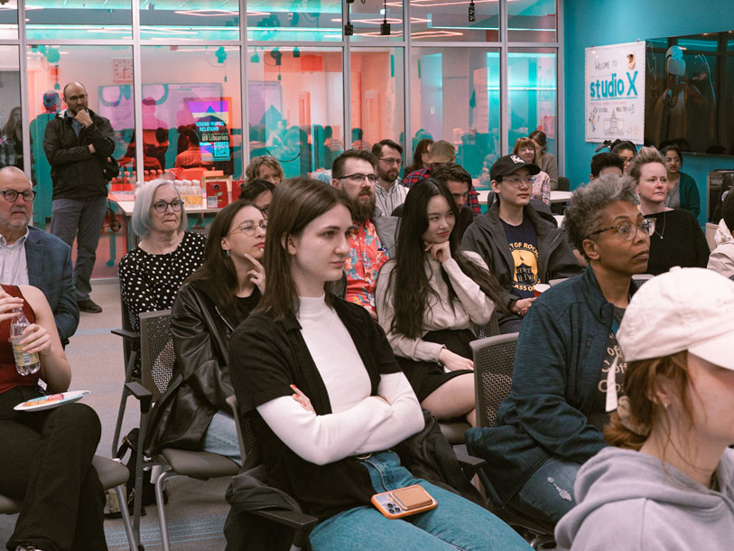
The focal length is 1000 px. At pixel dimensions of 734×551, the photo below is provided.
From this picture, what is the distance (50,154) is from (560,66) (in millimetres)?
6446

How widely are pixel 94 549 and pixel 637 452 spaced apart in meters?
2.18

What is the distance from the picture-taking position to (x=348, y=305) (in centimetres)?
280

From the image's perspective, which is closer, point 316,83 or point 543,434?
point 543,434

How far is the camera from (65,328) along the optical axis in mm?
4306

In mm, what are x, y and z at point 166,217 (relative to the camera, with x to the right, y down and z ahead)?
(-905, -270, 4680)

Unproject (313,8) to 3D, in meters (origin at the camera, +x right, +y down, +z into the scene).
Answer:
(-0.66, -3.30, 12.34)

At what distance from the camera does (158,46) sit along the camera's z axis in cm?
1196

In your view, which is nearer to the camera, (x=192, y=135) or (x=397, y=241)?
(x=397, y=241)

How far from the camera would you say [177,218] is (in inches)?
186

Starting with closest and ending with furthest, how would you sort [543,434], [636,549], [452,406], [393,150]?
[636,549] → [543,434] → [452,406] → [393,150]

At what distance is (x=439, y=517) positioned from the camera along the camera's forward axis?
246 cm

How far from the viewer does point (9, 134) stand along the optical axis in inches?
462

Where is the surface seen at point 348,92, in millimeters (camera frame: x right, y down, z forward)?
(-234, -2306, 12568)

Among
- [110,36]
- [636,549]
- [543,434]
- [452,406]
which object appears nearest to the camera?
[636,549]

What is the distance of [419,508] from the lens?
2440mm

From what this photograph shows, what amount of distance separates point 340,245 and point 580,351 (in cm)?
74

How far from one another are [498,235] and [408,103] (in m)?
7.93

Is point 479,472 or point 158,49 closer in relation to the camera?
point 479,472

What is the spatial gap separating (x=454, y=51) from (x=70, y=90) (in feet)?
16.8

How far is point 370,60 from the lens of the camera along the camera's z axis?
1259 cm

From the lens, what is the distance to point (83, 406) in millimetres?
3353

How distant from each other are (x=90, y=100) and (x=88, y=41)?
0.70m
